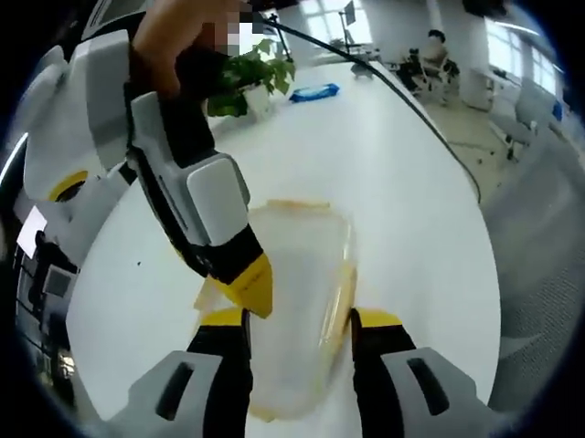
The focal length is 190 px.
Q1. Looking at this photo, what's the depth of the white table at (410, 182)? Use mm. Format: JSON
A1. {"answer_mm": 251}

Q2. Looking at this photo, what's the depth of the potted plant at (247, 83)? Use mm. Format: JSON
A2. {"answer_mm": 472}

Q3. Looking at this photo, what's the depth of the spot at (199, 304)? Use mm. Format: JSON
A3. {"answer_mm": 205}

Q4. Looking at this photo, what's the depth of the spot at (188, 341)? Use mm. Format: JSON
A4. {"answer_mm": 179}

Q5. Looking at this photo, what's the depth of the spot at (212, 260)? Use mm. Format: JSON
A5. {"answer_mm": 78}

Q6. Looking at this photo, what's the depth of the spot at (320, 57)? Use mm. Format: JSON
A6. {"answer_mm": 2589}

